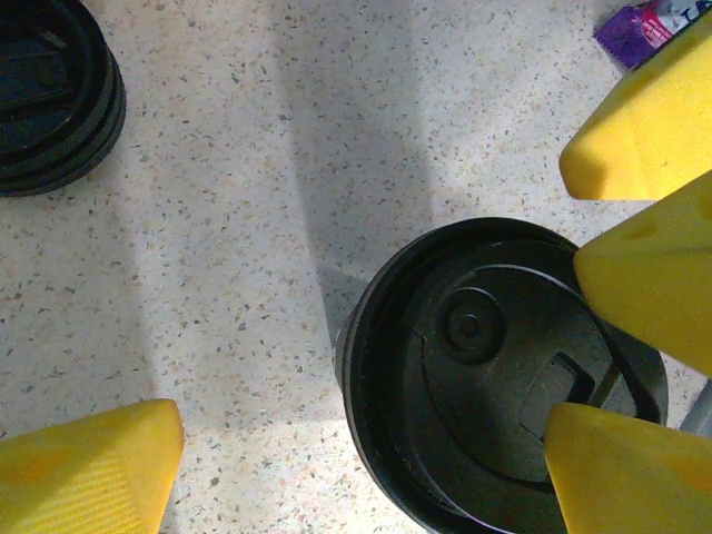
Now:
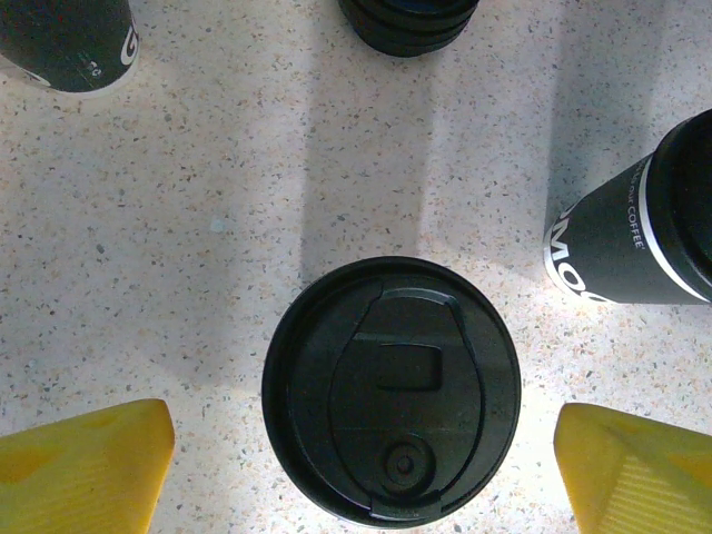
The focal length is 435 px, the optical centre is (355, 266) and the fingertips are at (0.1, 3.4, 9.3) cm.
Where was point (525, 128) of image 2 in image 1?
[266, 216]
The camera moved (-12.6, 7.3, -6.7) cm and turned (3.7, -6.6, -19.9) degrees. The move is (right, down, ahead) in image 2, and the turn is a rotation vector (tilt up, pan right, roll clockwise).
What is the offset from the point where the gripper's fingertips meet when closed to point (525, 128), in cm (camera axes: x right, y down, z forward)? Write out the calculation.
Match in image 1: (266, 216)
Lens distortion: small
With the camera's turn undone = (266, 216) rotated by (-3.7, 6.6, 19.9) degrees = (334, 226)
Parallax in x = 334 - 525 = -191 px
Pixels from centre = 334 - 355 = -21 px
Depth = (focal length * move right - pixels from centre * move ahead) / parallax = (435 * (-12.6) - (-21) * (-6.7)) / (-191) = (-5481 - 140.7) / (-191) = -5621.7 / (-191) = 29.4 cm
Right of the camera = (x - centre x) * depth / focal length = (525 - 355) * 29.4 / 435 = 11.5 cm
Down from the camera = (y - centre y) * depth / focal length = (128 - 266) * 29.4 / 435 = -9.3 cm
From the fingertips = (right, down, depth) - fingertips = (11.5, -9.3, 29.4) - (0.1, 3.4, 9.3) = (11.4, -12.7, 20.1) cm
If I closed now, would that point be between the fingertips? no
